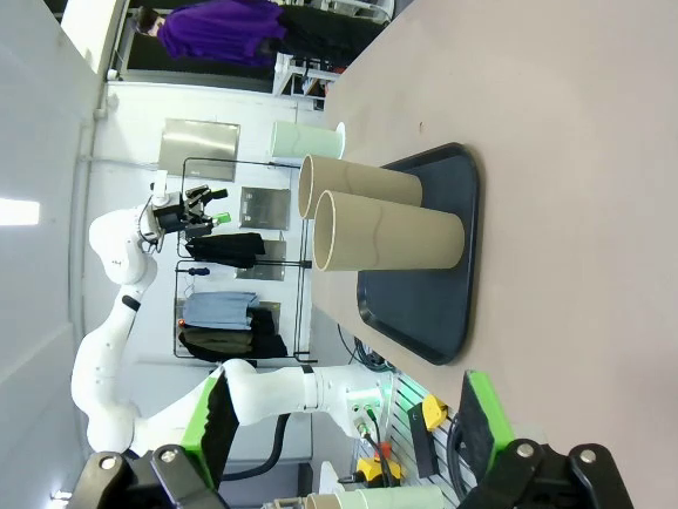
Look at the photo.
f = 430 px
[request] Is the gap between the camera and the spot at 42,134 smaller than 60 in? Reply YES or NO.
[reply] NO
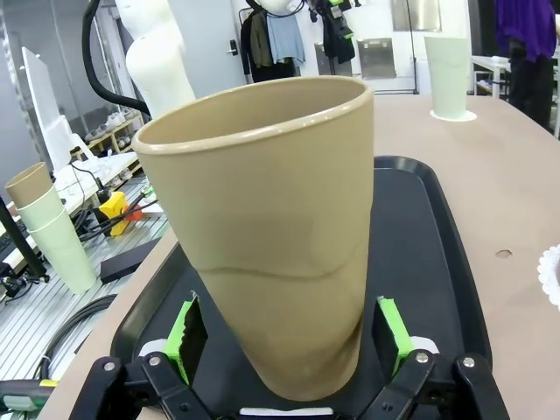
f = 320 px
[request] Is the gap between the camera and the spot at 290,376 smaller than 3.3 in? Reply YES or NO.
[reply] NO
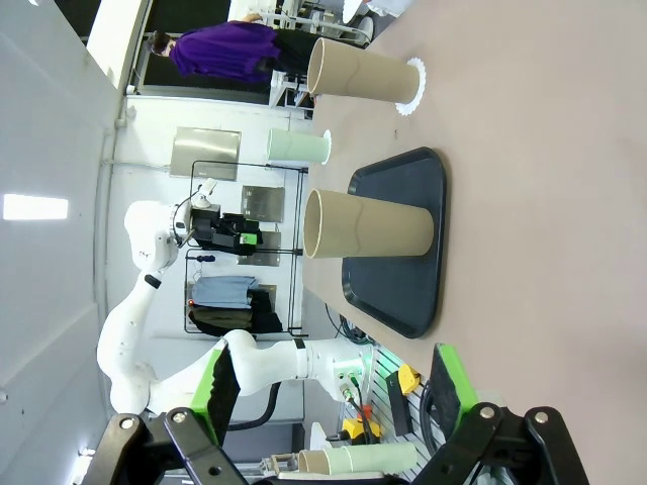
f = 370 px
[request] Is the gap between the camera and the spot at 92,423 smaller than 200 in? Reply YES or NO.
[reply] YES
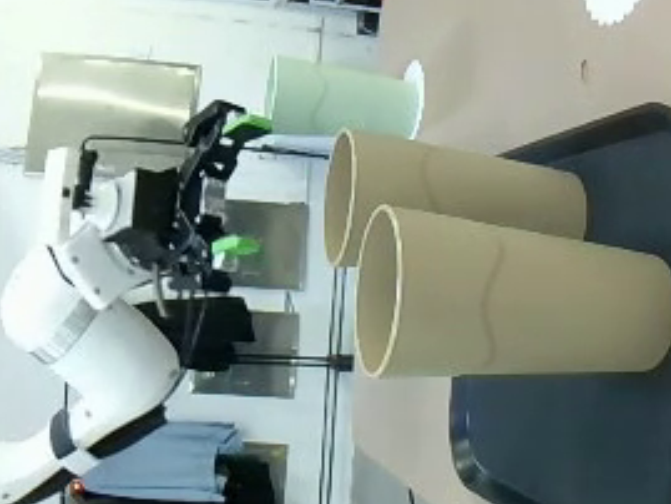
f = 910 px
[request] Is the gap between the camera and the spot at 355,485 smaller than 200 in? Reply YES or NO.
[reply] YES
